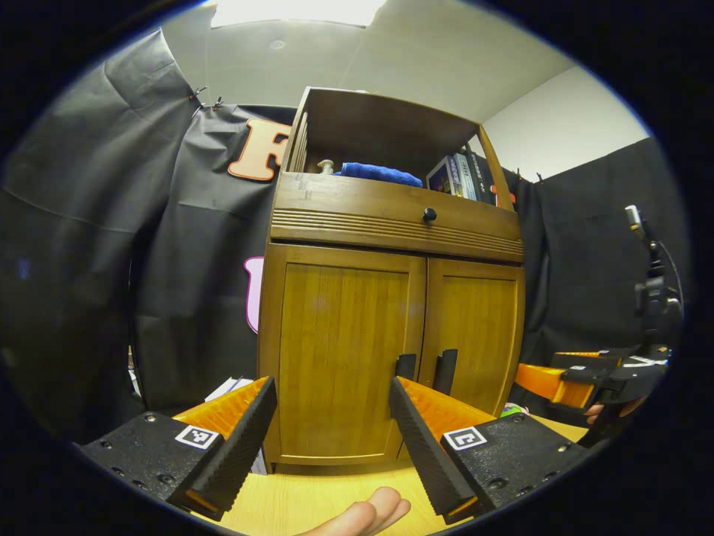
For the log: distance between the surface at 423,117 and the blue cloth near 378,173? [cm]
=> 39.5 centimeters
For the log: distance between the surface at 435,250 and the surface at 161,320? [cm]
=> 68.5 centimeters
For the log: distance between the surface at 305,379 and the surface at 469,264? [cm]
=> 37.9 centimeters
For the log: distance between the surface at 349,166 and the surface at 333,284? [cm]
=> 27.3 centimeters
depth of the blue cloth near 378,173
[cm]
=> 44.7 centimeters
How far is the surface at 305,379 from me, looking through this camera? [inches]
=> 13.4 inches
